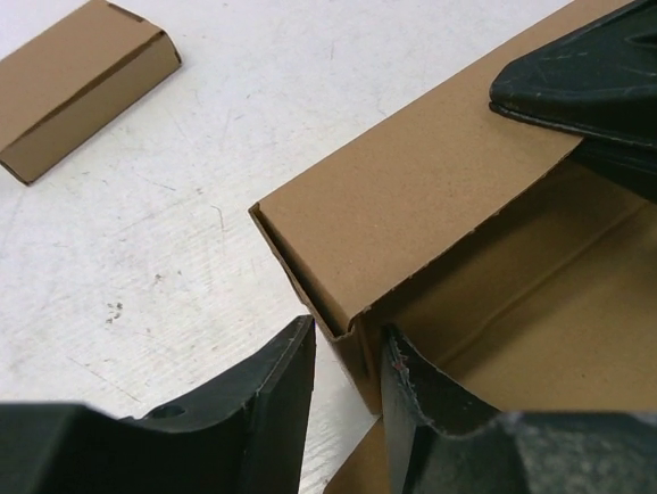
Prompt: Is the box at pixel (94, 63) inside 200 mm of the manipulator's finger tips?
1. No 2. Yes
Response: 1. No

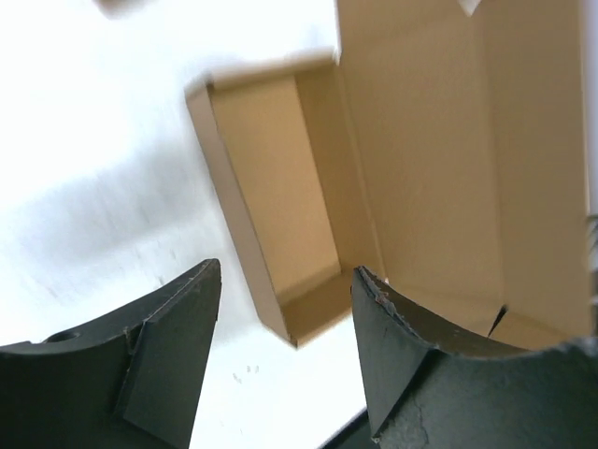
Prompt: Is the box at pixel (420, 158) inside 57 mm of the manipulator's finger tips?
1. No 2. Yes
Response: 1. No

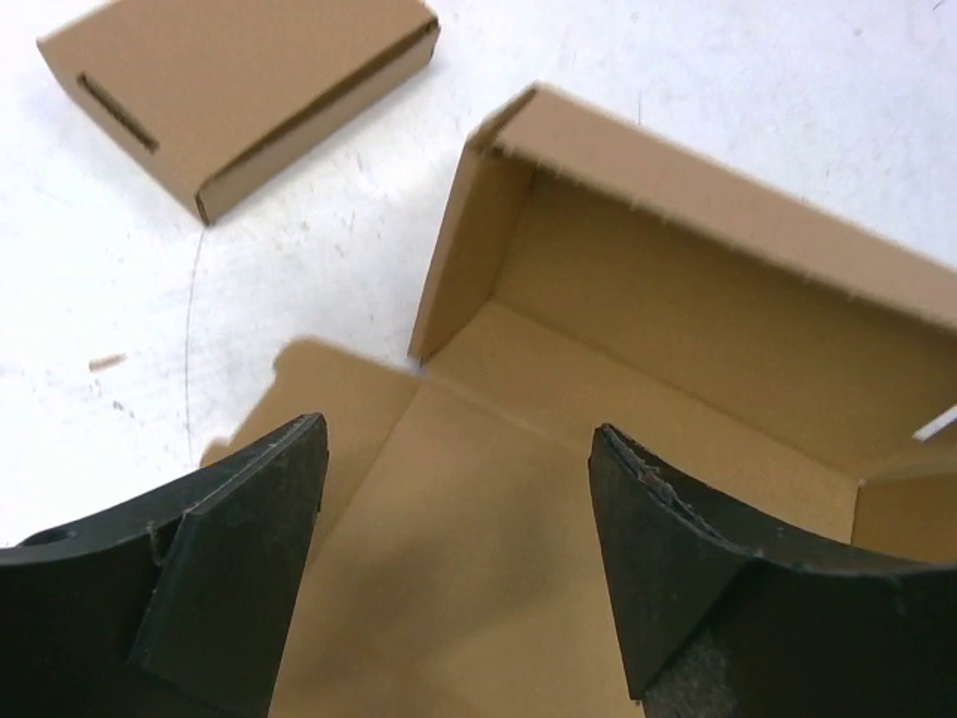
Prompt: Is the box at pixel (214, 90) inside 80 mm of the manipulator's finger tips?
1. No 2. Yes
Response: 1. No

